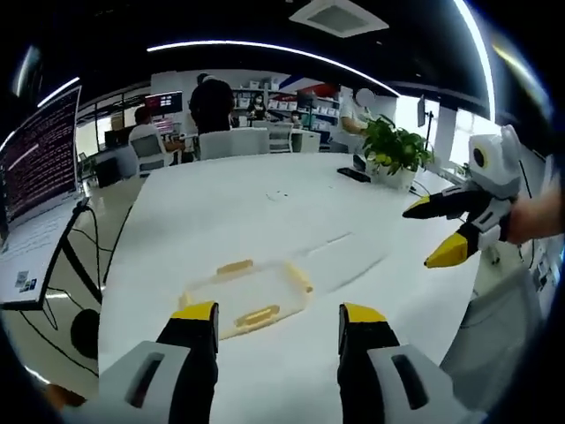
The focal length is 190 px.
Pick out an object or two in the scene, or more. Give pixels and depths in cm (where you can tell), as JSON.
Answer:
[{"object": "white table", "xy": [229, 212], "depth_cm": 47.7}, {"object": "clear plastic food container", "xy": [245, 290]}, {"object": "potted plant", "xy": [389, 148], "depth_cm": 67.8}, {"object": "dark phone", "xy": [353, 175], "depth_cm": 81.5}, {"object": "stand", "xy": [80, 269]}]

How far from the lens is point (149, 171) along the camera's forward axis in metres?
1.780

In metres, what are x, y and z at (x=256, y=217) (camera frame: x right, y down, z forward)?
(-0.057, -0.003, 0.461)

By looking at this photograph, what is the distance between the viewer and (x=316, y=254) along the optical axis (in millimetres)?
354

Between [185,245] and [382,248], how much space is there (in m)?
0.431

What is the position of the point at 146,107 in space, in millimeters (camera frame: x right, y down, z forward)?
(-1523, -1282, 1452)

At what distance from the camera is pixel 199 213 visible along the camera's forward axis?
1.523 feet

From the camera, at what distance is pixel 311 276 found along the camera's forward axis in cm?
30.8

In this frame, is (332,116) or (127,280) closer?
(127,280)

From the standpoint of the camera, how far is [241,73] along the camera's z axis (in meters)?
4.151

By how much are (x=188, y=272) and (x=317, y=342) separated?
0.238 m

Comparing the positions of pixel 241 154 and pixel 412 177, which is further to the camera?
pixel 241 154

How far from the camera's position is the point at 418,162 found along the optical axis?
2.095ft

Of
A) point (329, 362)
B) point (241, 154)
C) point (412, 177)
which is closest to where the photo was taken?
point (329, 362)

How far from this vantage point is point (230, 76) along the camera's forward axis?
4.094 metres

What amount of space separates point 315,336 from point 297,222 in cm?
28.3

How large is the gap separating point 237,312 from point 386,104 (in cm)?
694.2

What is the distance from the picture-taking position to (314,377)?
0.520 feet
